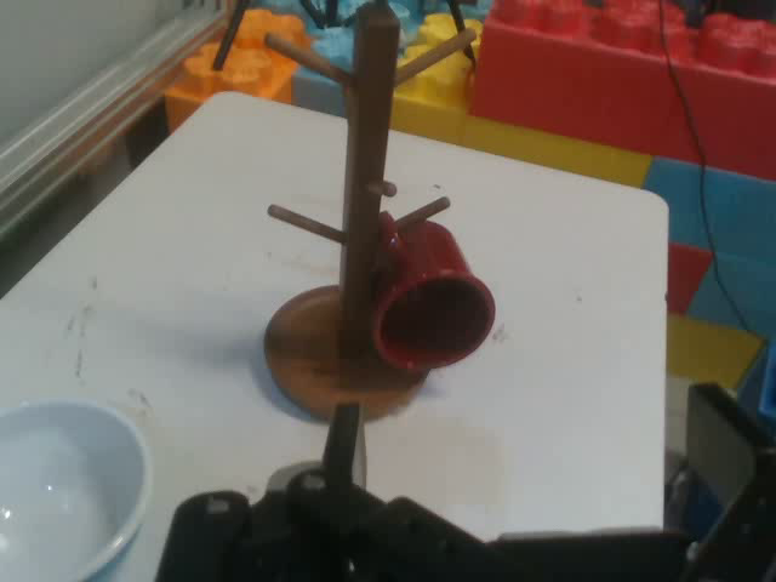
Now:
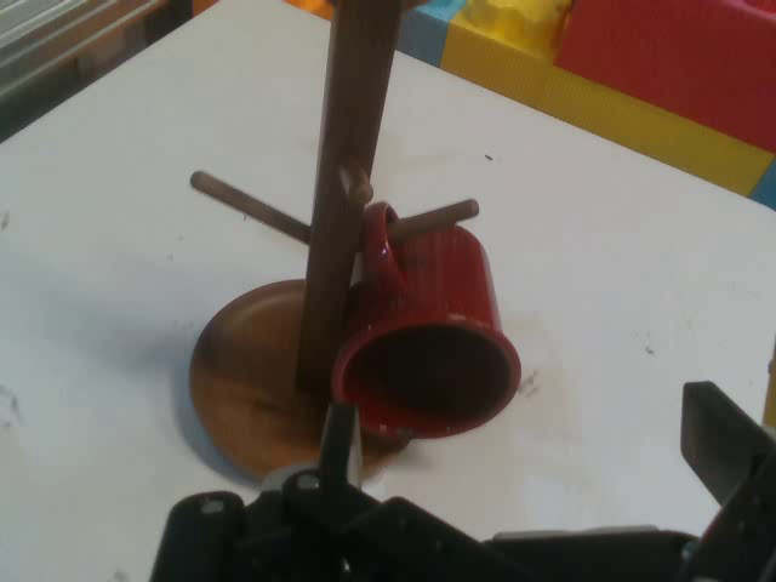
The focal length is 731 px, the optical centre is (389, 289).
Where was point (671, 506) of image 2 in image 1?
[612, 393]
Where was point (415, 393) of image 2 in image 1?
[424, 343]
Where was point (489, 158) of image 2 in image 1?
[437, 186]
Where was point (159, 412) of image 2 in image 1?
[247, 388]
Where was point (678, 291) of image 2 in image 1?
[592, 257]
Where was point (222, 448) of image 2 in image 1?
[299, 400]
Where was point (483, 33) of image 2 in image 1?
[408, 97]
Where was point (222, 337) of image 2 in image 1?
[279, 331]
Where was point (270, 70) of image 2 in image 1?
[259, 148]
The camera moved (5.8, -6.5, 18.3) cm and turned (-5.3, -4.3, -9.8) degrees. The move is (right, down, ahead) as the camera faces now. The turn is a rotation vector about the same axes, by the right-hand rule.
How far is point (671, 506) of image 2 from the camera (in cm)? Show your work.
In image 1: (612, 393)
Lens distortion: small
Corrected for the turn = (612, 393) rotated by (5.3, 4.3, 9.8) degrees = (655, 368)
Disparity in y = 368 - 506 = -138 px
Pixels from centre = 368 - 289 = 79 px
Depth = (focal length * move down - pixels from centre * move ahead) / disparity = (731 * (-6.5) - 79 * 18.3) / (-138) = (-4751.5 - 1445.7) / (-138) = -6197.2 / (-138) = 44.9 cm
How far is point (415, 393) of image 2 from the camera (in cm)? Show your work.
In image 1: (424, 343)
Lens distortion: small
Corrected for the turn = (424, 343) rotated by (5.3, 4.3, 9.8) degrees = (475, 286)
Disparity in y = 286 - 393 = -107 px
Pixels from centre = 286 - 289 = -3 px
Depth = (focal length * move down - pixels from centre * move ahead) / disparity = (731 * (-6.5) - (-3) * 18.3) / (-107) = (-4751.5 - (-54.9)) / (-107) = -4696.6 / (-107) = 43.9 cm
